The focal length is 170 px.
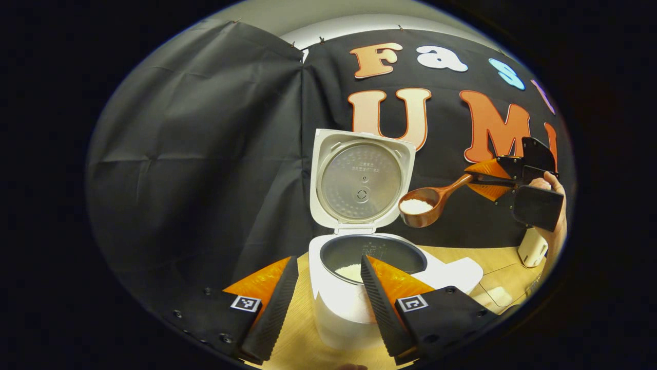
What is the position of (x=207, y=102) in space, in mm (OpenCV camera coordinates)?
(-411, -333, 378)

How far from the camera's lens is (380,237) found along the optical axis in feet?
1.170

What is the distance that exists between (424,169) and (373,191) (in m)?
0.256

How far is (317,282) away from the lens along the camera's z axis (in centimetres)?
18.5

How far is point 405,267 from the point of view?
292 millimetres

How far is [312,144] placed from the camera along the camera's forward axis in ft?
2.463

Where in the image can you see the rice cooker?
[349, 303]

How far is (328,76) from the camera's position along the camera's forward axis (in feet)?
2.230

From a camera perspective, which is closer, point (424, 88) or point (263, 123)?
point (424, 88)

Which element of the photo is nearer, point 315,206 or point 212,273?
point 315,206

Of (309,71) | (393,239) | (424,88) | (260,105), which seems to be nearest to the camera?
(393,239)

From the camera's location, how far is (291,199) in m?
0.738

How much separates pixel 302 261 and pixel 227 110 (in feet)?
2.133

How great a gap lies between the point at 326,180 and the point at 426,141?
38.9cm

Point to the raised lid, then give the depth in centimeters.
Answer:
(362, 180), 36.3 centimeters

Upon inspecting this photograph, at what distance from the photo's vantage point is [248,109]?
52.9 centimetres

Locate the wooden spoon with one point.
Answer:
(428,202)

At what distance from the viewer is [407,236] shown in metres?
0.573

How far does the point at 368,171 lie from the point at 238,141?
0.482m

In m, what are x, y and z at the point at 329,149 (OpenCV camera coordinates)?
(0.005, -0.088, 0.328)
